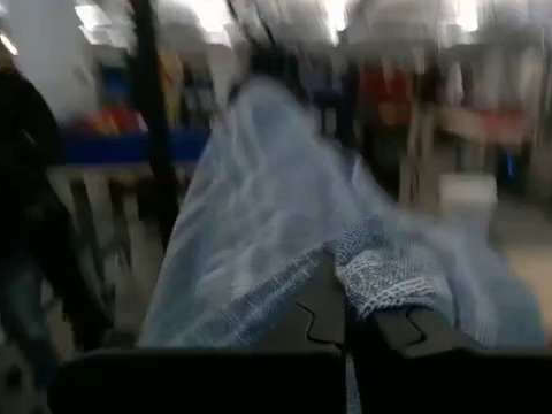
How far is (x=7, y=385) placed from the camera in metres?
1.983

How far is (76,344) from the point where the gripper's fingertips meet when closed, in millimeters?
2152

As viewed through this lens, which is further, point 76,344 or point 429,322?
point 76,344

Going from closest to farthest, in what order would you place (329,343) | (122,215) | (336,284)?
(329,343) < (336,284) < (122,215)

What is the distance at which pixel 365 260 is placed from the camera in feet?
0.292

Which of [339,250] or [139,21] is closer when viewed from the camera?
[339,250]

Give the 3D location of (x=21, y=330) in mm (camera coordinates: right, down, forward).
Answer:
(-1110, 542, 1704)

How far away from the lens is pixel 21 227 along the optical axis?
1555mm

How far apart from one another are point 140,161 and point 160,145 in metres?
1.714

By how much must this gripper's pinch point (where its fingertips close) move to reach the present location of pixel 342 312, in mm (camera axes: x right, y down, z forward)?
(-7, 0, -39)

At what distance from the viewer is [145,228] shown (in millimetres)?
3372

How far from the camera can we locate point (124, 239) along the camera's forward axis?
3270 millimetres

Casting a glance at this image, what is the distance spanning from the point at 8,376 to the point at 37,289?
70.3 cm

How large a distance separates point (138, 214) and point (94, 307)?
157.7 cm

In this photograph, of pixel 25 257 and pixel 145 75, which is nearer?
pixel 145 75

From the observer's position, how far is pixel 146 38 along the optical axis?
0.678 metres

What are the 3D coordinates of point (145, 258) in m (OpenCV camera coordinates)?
(-1.158, 0.459, 3.415)

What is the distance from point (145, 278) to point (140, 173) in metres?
1.111

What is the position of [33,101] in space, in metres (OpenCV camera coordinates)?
(-0.952, -0.416, 1.542)

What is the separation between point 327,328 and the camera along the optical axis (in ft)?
0.206

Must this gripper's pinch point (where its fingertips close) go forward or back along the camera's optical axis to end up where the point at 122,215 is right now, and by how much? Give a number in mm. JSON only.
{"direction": "forward", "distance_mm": 3102}

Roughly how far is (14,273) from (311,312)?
1.904m

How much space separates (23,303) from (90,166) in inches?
36.81

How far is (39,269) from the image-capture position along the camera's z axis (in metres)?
1.706

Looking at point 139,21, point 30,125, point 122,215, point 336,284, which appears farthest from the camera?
point 122,215

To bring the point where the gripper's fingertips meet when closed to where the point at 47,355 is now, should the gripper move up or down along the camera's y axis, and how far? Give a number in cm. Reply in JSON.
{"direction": "down", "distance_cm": 67.8}

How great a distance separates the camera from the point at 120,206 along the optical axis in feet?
10.423
